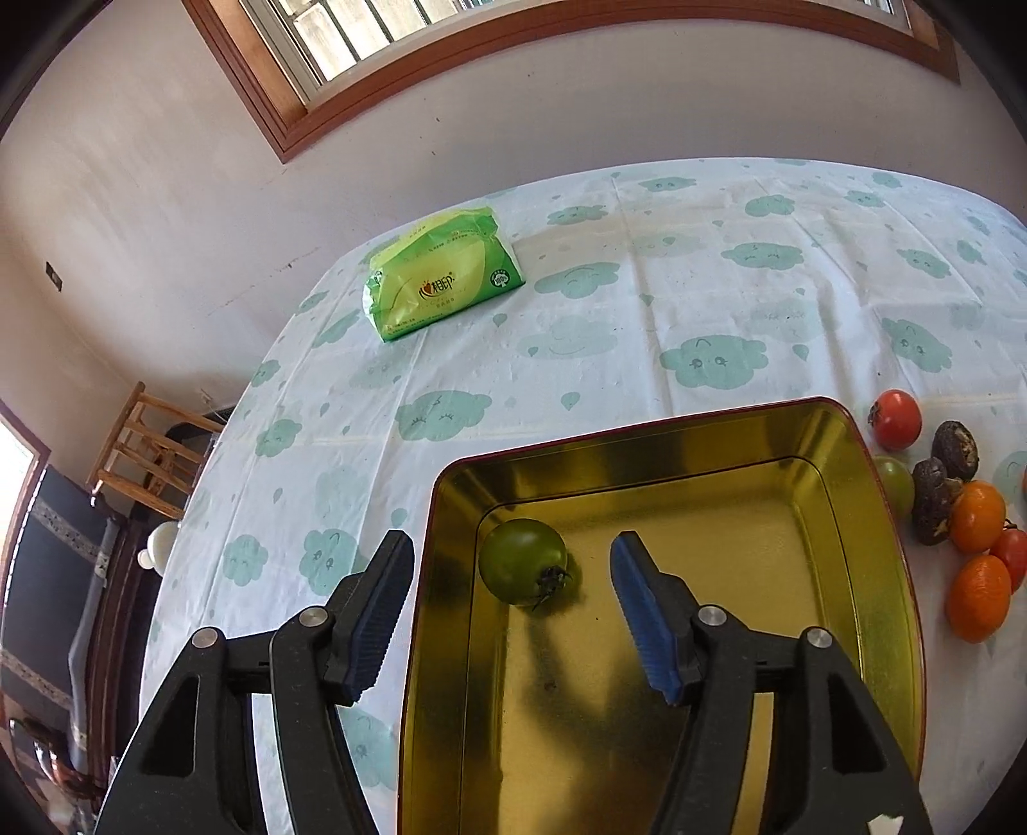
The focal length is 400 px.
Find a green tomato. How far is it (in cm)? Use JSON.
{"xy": [524, 562], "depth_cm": 14.8}
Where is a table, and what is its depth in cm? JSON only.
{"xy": [706, 289], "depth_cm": 24.1}
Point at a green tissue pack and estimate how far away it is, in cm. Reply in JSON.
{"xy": [440, 282], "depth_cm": 30.2}
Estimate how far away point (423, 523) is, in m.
0.21
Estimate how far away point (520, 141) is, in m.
0.58
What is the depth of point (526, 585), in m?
0.15
